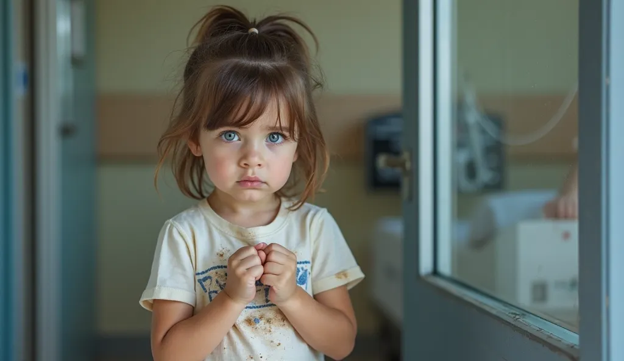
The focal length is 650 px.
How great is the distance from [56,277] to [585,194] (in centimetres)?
198

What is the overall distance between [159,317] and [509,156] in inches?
66.5

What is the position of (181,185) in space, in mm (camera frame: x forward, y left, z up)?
(996, 200, -7)

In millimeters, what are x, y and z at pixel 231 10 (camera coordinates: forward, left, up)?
(982, 121, 258)

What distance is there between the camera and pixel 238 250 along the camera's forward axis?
84 cm

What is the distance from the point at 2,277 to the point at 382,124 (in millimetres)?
1575

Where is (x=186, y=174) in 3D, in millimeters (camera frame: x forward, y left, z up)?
(1029, 199, 10)

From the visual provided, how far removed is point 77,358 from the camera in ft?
8.08

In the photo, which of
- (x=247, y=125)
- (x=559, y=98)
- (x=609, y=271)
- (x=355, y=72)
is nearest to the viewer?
(x=609, y=271)

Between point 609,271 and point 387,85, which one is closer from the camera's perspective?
point 609,271

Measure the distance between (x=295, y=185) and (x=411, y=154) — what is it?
0.35 m

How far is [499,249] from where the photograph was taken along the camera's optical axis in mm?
1784

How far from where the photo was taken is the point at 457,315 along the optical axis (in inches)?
42.4

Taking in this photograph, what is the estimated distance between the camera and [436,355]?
45.8 inches

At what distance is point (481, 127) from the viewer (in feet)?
7.92

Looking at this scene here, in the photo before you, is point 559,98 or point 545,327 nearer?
point 545,327

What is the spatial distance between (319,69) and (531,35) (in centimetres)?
70

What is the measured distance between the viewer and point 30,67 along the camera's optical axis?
2.13 m

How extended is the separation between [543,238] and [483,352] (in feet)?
2.63

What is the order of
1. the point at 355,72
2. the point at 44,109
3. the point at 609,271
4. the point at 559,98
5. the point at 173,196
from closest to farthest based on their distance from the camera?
the point at 609,271, the point at 173,196, the point at 559,98, the point at 44,109, the point at 355,72

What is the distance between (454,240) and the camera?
149cm

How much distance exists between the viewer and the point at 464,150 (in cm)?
231

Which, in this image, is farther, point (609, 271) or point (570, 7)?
point (570, 7)
